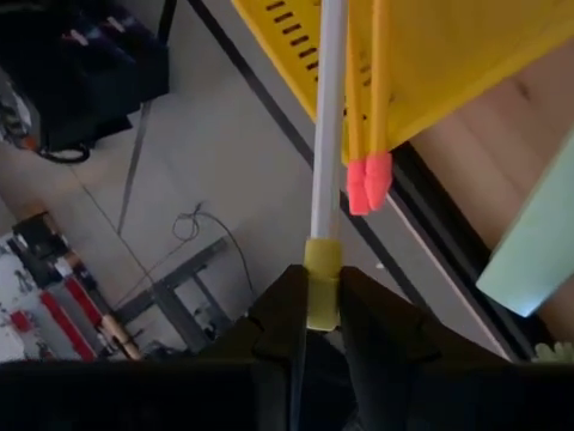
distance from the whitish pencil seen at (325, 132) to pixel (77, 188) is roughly 467 cm
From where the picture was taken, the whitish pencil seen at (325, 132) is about 10 cm away.
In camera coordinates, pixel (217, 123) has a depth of 189 cm.
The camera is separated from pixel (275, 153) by 169 cm.
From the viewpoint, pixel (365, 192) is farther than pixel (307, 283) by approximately 8 cm.
